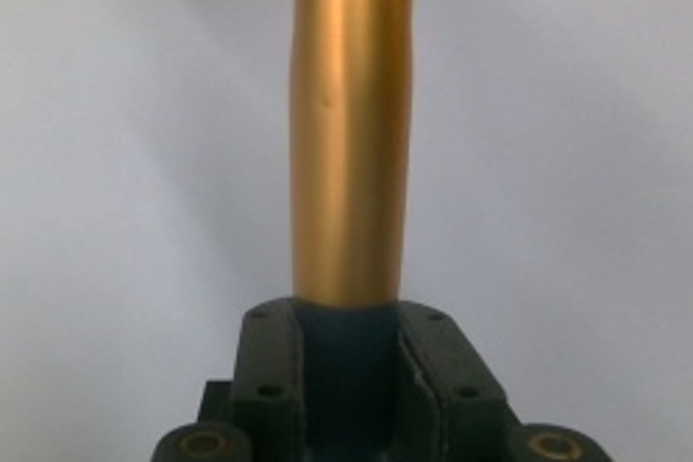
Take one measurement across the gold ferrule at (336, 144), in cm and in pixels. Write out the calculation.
Physical size ~ 1.5 cm
Opposite edges: (293, 144), (407, 144)
Apparent size = 407 - 293 = 114 px
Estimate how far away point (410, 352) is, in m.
0.087
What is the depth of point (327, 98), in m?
0.071
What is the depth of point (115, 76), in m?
0.185
